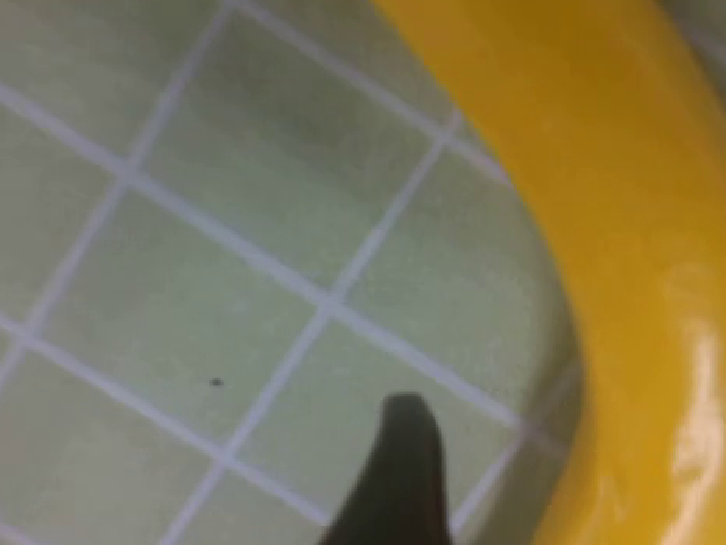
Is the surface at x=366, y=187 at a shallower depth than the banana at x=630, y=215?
no
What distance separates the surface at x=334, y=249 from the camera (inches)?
about 7in
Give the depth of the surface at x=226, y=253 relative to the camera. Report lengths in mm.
about 191mm
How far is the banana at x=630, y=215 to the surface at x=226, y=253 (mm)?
about 81mm
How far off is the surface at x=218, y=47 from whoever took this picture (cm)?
about 18cm
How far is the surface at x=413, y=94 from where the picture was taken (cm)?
about 18cm
